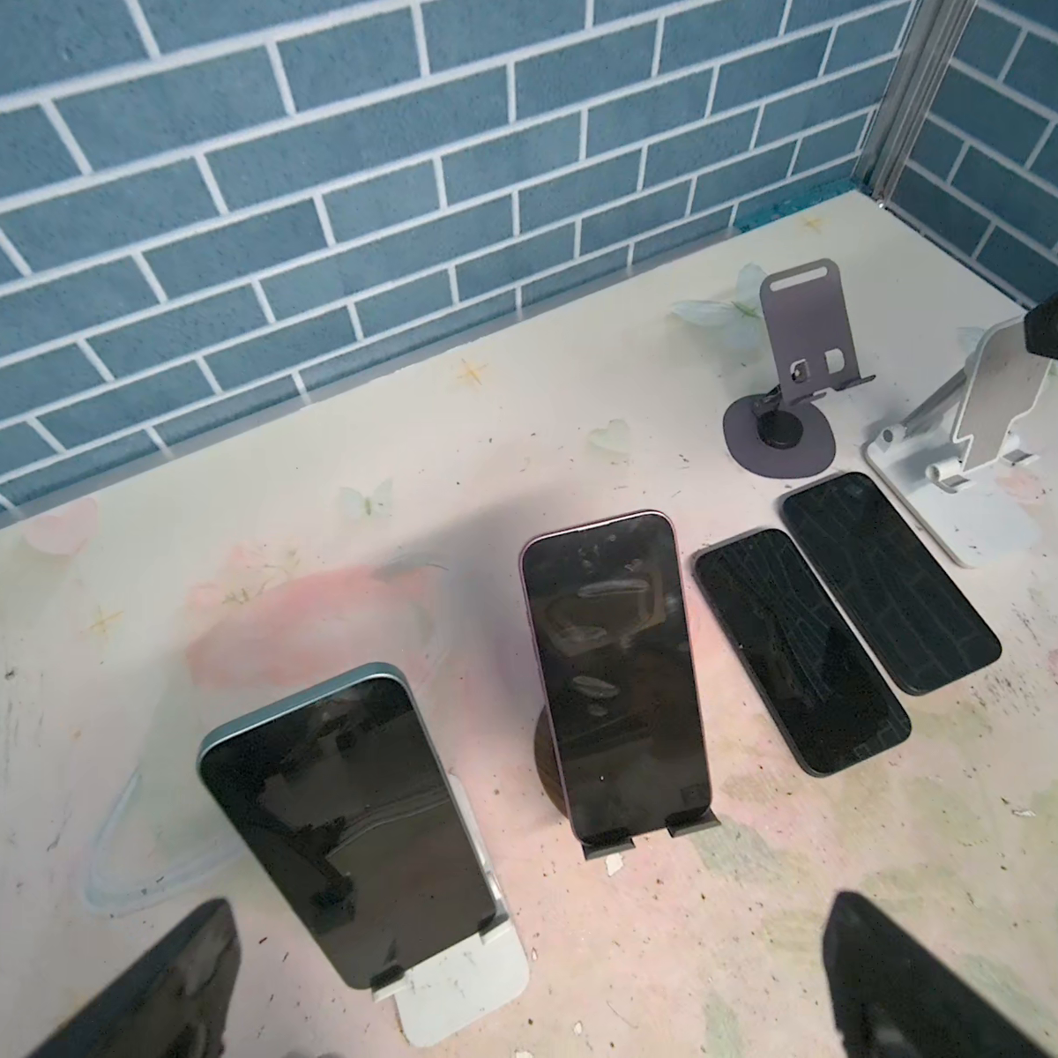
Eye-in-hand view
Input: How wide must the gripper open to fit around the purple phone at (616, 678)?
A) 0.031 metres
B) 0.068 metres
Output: B) 0.068 metres
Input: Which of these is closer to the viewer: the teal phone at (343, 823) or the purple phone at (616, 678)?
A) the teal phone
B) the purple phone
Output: A) the teal phone
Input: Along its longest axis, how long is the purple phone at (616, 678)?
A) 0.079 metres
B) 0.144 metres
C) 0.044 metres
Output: B) 0.144 metres
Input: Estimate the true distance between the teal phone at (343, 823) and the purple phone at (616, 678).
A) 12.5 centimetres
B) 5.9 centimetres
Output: A) 12.5 centimetres
